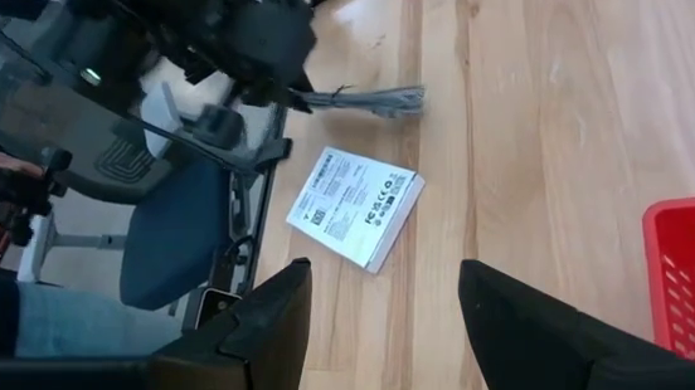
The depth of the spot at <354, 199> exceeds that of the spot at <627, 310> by 5.2 in.
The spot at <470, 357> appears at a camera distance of 9.8 in.
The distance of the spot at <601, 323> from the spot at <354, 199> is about 11.0 in.
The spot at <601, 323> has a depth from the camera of 2.7 in.
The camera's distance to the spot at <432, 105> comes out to 14.0 in.
